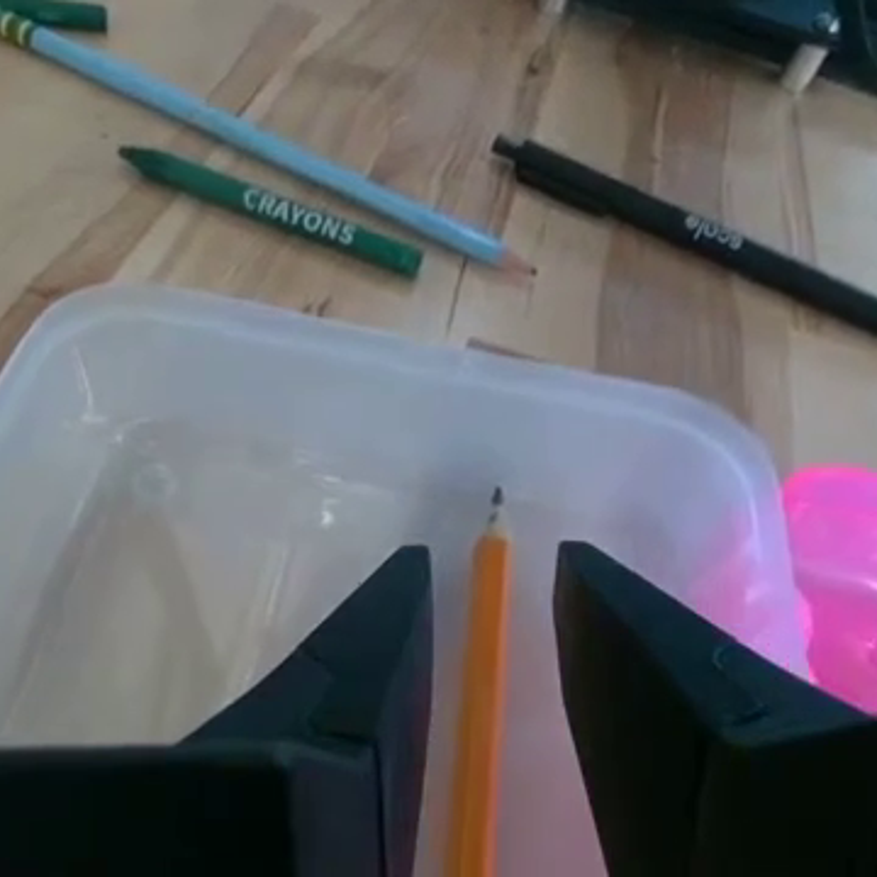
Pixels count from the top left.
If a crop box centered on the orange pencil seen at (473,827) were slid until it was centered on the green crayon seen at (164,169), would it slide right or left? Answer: left
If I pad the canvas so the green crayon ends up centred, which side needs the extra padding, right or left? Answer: left
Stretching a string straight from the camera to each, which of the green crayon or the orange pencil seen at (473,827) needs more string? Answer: the green crayon
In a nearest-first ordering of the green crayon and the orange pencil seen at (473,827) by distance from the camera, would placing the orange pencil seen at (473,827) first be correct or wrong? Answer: correct
